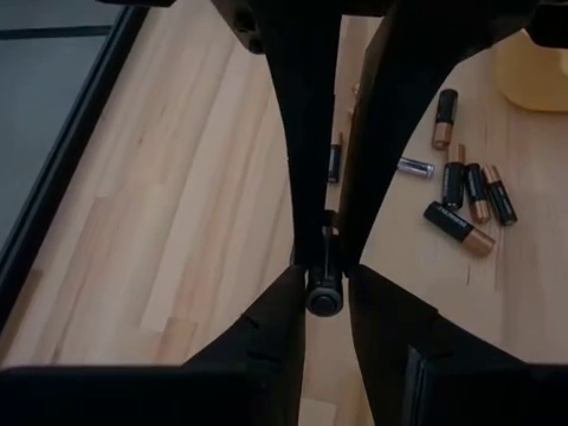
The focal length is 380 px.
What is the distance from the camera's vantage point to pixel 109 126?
1.309ft

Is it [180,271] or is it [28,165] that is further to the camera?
[28,165]

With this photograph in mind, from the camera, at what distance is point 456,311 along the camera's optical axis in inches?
9.70

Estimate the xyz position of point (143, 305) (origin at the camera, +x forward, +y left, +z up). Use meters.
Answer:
(0.306, 0.112, -0.075)

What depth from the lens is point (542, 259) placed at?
245mm

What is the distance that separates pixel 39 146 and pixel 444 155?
6.118 ft

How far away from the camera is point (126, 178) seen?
36.5cm

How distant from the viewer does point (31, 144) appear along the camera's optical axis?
1710mm

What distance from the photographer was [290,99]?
9.4 cm

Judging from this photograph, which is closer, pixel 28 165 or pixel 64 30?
pixel 28 165

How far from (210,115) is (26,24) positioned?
2.43 meters

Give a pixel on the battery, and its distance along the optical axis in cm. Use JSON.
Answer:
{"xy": [322, 290], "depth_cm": 10.1}

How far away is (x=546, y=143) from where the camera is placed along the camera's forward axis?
27.4cm

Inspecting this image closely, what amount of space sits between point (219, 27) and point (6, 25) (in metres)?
2.48

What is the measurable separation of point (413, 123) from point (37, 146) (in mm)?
1979

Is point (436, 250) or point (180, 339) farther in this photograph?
point (180, 339)

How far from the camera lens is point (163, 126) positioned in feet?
1.24

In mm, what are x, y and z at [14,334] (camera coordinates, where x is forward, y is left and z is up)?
(327, 232, -104)
